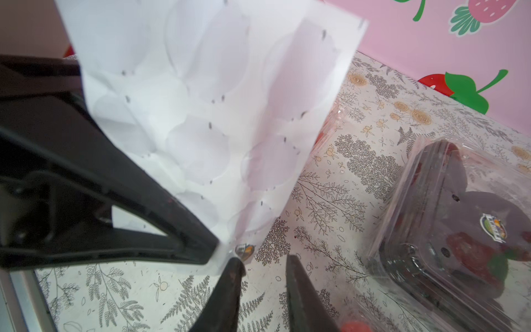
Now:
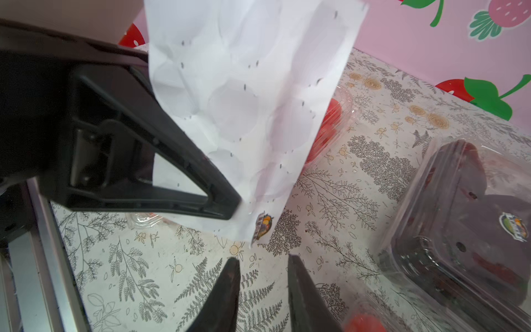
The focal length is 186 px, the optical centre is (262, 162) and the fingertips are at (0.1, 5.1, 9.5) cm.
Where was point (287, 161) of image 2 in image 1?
[269, 198]
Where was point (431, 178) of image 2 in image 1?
[416, 180]
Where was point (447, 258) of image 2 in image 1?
[431, 263]
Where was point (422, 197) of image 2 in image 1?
[408, 200]
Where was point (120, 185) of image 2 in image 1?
[70, 235]
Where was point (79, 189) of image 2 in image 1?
[14, 248]
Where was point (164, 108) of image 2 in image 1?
[116, 143]
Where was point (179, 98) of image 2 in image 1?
[132, 134]
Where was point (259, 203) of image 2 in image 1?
[240, 239]
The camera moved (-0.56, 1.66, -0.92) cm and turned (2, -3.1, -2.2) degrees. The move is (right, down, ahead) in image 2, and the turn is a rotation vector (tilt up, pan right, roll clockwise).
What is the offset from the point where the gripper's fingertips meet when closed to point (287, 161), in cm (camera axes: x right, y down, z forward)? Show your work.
Match in image 1: (269, 198)
Lens distortion: small
With the camera's turn undone = (269, 198) rotated by (-2, 3.1, 2.2) degrees = (278, 205)
Shift in y = 205 - 161 = 44 px
Pixels from centre = 205 - 162 = 43 px
Depth = (focal length × move down - pixels from centre × move ahead) / shift = (186 × 1.66 - 43 × (-0.92)) / 44 = (308.76 - (-39.56)) / 44 = 348.32 / 44 = 7.9 cm
Right of the camera = (x - centre x) × depth / focal length = (287 - 262) × 7.9 / 186 = 1.1 cm
Down from the camera = (y - centre y) × depth / focal length = (161 - 162) × 7.9 / 186 = 0.0 cm
Offset = (right, down, depth) - fingertips = (1.1, 0.0, 7.9) - (0.1, 5.1, 9.5) = (1.0, -5.1, -1.6) cm
Between the fingers? no
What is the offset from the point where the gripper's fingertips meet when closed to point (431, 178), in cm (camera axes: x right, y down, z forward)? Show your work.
Match in image 1: (416, 180)
Lens distortion: small
With the camera's turn undone = (416, 180) rotated by (-2, 3.1, 2.2) degrees = (434, 194)
Shift in y = 194 - 178 = 16 px
Pixels from centre = 194 - 162 = 32 px
Depth = (focal length × move down - pixels from centre × move ahead) / shift = (186 × 1.66 - 32 × (-0.92)) / 16 = (308.76 - (-29.44)) / 16 = 338.2 / 16 = 21.1 cm
Right of the camera = (x - centre x) × depth / focal length = (431 - 262) × 21.1 / 186 = 19.2 cm
Down from the camera = (y - centre y) × depth / focal length = (178 - 162) × 21.1 / 186 = 1.8 cm
Offset = (right, down, depth) - fingertips = (19.2, 1.8, 21.1) - (0.1, 5.1, 9.5) = (19.1, -3.3, 11.6) cm
Between the fingers? no
